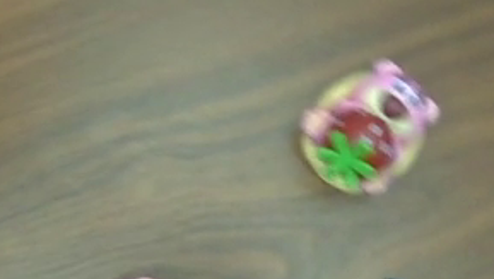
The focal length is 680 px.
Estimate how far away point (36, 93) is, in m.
0.34
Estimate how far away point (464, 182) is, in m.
0.34
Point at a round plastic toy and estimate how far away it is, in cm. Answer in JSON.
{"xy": [359, 130], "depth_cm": 28.5}
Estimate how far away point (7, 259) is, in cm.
34.2
